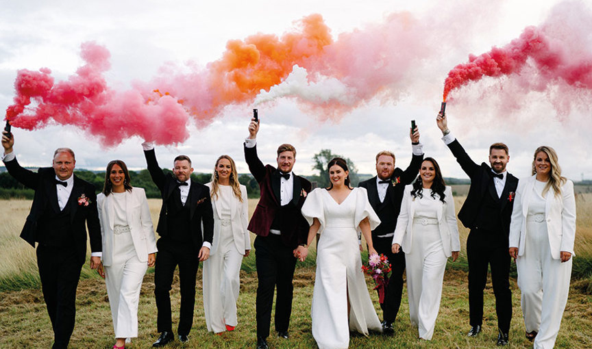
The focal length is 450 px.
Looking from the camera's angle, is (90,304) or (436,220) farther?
(90,304)

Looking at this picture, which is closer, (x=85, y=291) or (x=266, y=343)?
(x=266, y=343)

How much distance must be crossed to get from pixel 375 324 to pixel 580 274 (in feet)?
22.1

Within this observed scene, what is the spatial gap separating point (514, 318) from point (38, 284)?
984cm

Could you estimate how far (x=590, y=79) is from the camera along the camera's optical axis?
9.65 metres

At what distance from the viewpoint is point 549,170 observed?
5676 mm

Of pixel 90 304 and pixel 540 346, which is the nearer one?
pixel 540 346

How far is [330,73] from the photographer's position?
10.2m

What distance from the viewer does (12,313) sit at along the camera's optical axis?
8.47 meters

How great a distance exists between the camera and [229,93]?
9391mm

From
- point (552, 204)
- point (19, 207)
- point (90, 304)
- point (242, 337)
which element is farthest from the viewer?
point (19, 207)

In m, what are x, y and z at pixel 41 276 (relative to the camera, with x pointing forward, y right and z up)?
(5.62, -3.15, -1.26)

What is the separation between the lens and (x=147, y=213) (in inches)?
242

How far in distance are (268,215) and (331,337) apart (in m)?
1.75

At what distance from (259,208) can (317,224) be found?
821 mm

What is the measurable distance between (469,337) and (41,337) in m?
6.31

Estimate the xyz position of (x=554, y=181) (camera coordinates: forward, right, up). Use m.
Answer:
(5.59, 3.18, -0.09)

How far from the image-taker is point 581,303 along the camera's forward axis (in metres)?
8.72

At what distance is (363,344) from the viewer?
5.98 m

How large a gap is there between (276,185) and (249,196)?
110 ft

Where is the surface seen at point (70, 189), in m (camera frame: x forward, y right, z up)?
(5.73, -2.84, -0.19)

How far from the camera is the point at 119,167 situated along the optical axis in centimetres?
598

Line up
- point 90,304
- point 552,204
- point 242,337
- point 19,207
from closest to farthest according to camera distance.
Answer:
1. point 552,204
2. point 242,337
3. point 90,304
4. point 19,207
